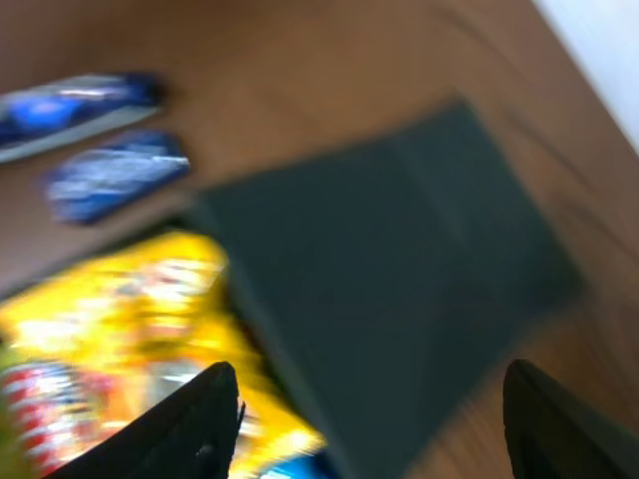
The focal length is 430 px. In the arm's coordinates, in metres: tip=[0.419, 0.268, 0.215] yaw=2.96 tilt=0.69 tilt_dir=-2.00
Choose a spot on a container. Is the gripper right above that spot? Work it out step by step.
Container: pixel (382, 253)
Spot straight below the gripper: (311, 363)
Offset right in the image: about 0.049 m
Offset up in the image: about 0.071 m
Image right, in the arm's axes = (cos(yaw), sin(yaw)) = (cos(2.96), sin(2.96)) = (-0.984, 0.181)
Image up, in the arm's axes = (-sin(yaw), cos(yaw)) = (-0.181, -0.984)
Move = offset right * image right + offset up * image up = 0.049 * (-0.984, 0.181) + 0.071 * (-0.181, -0.984) = (-0.061, -0.061) m
Target = tip + move = (0.419, 0.268) + (-0.061, -0.061) = (0.358, 0.207) m
Distance to move = sqrt((-0.061)^2 + (-0.061)^2) = 0.086 m
Lined up (within 0.02 m)? 0.086 >= 0.02, so no
